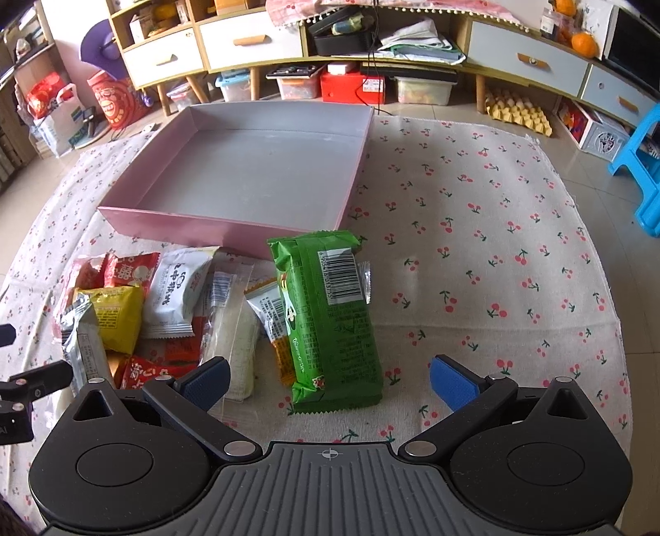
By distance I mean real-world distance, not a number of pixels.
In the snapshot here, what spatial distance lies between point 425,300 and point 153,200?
303mm

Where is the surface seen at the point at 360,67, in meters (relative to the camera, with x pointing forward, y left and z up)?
(0.908, -0.104, 0.782)

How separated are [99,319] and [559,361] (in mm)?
356

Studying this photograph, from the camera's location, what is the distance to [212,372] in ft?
0.35

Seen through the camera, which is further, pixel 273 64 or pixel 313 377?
pixel 273 64

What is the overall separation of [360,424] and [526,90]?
1.45m

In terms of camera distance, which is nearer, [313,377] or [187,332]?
[313,377]

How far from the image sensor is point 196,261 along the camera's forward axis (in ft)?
0.75

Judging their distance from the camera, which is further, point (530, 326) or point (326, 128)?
point (326, 128)

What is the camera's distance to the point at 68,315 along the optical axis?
0.17 m

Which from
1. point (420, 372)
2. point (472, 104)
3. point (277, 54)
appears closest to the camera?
point (420, 372)

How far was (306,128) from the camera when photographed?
339 millimetres

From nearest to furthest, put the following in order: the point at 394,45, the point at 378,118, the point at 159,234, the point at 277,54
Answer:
the point at 159,234 < the point at 378,118 < the point at 394,45 < the point at 277,54

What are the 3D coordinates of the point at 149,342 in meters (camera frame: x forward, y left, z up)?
(0.212, 0.145, -0.046)

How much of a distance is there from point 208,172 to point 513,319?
34.1 cm

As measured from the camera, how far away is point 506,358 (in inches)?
7.69

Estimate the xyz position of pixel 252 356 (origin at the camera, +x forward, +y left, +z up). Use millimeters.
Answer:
(196, 52, -48)

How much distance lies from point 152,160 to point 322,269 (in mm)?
284

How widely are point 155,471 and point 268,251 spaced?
8.08 inches

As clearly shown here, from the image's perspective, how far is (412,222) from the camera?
263 mm

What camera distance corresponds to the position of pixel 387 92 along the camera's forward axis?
95.2 centimetres

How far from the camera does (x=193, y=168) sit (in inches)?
12.74

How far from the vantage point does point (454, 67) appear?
770 millimetres
